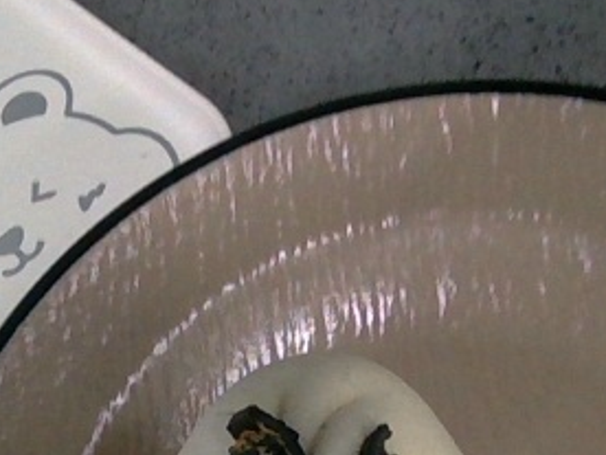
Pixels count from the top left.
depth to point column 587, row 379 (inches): 7.5
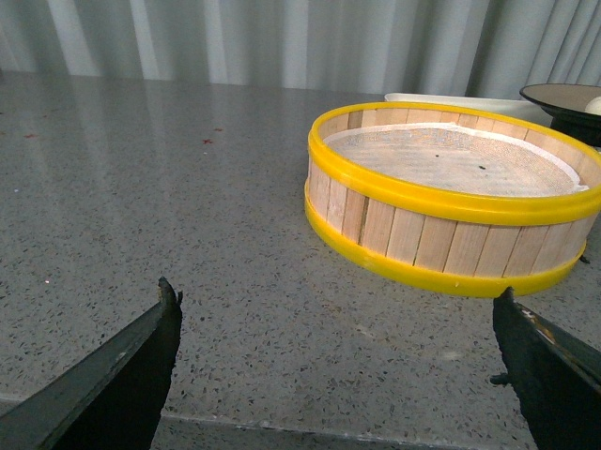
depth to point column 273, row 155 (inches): 16.6
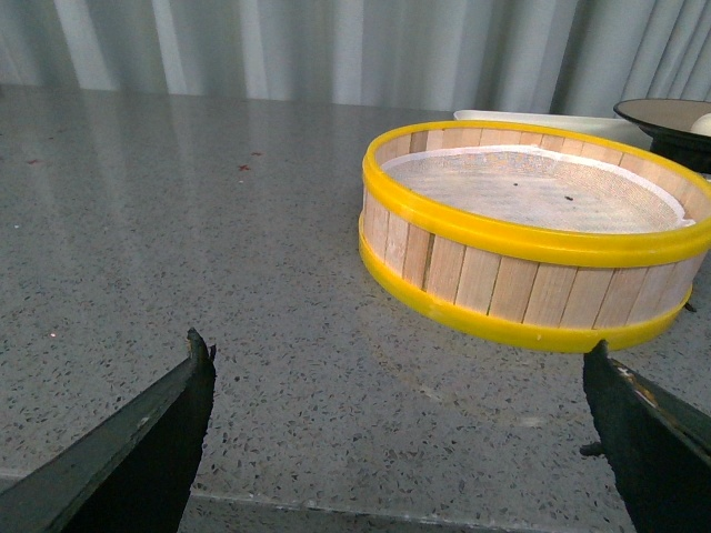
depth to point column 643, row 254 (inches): 7.9
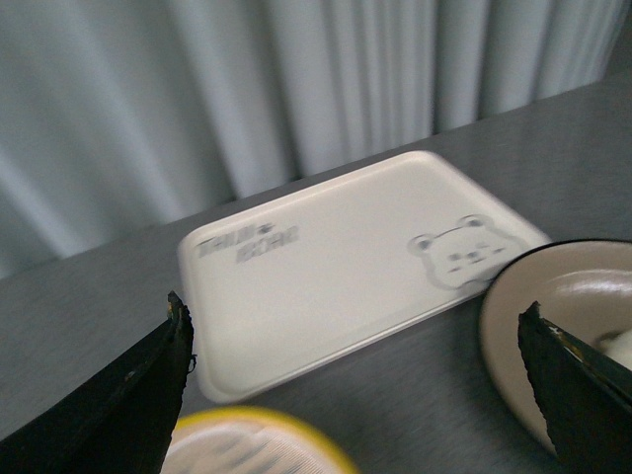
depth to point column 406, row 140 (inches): 25.8
